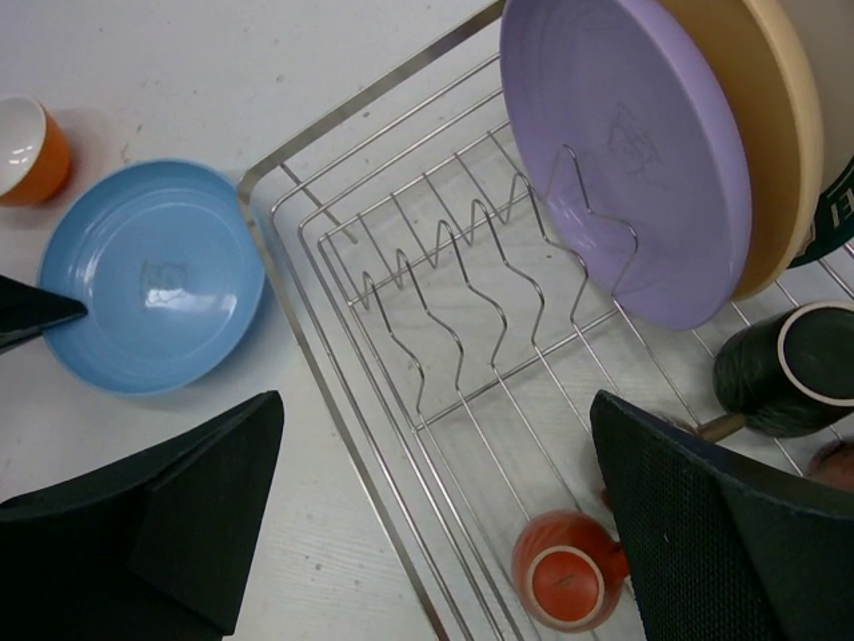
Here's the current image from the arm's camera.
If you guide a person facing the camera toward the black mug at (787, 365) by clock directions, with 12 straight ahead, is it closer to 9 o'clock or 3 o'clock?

9 o'clock

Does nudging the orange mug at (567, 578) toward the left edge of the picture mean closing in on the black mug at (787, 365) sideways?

No

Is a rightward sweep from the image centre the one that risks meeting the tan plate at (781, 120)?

Yes

